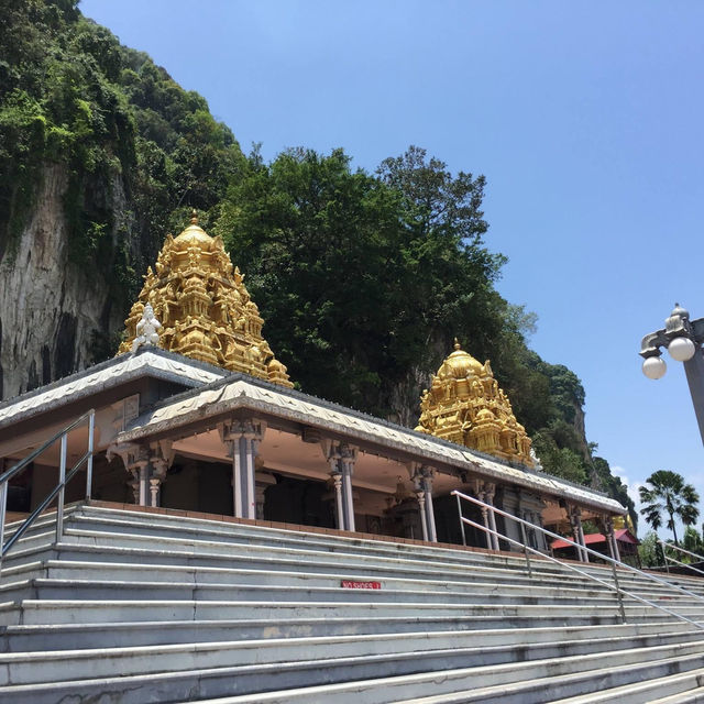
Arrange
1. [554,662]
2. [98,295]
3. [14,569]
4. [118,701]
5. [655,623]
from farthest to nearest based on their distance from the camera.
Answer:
[98,295] → [655,623] → [554,662] → [14,569] → [118,701]

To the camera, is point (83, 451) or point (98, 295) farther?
point (98, 295)

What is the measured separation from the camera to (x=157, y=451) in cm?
1533

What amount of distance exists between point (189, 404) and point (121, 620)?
8.35m

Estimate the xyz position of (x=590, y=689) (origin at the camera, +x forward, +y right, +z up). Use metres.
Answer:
(8.11, 2.48, -3.52)

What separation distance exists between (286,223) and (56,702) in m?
38.5

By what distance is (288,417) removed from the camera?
47.4 feet

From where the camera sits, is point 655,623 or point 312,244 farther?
point 312,244

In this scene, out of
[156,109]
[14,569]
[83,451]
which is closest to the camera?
[14,569]

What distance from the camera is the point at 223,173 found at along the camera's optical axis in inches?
2215

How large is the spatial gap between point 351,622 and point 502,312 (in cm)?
4850

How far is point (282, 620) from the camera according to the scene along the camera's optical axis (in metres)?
7.00

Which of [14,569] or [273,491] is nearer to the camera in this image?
[14,569]

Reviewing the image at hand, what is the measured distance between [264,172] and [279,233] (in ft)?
12.5

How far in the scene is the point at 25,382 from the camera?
3350 centimetres

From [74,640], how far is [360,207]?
36929 mm

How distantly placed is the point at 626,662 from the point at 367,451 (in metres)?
8.57

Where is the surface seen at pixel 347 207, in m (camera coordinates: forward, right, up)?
(41.50, -0.26, 7.72)

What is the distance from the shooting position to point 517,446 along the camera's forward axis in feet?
99.4

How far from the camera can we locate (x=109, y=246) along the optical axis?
39.7 meters

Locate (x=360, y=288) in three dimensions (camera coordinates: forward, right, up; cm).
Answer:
(4047, 43, 329)

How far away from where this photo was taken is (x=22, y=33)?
3781 cm

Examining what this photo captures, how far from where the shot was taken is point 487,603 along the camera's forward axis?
10.5 metres
